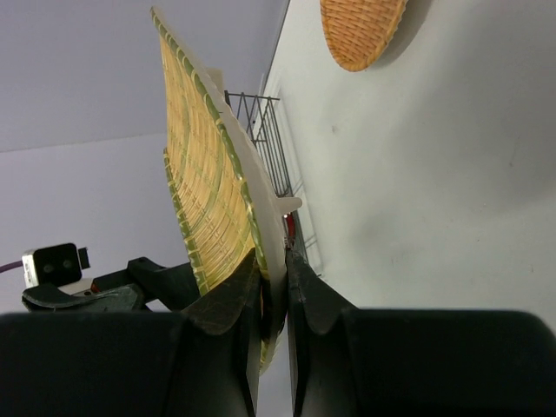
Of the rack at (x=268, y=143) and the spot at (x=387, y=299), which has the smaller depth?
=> The spot at (x=387, y=299).
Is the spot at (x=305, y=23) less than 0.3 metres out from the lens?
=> No.
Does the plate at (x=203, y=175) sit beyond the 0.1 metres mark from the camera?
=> Yes.
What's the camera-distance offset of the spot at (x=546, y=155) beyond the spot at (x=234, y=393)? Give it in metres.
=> Around 0.130 metres.
